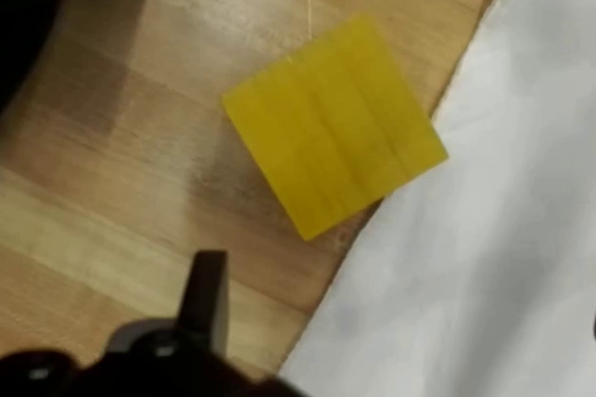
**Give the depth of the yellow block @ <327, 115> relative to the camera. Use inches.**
8 in, roughly.

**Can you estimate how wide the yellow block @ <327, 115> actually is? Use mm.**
The yellow block @ <327, 115>: about 49 mm.

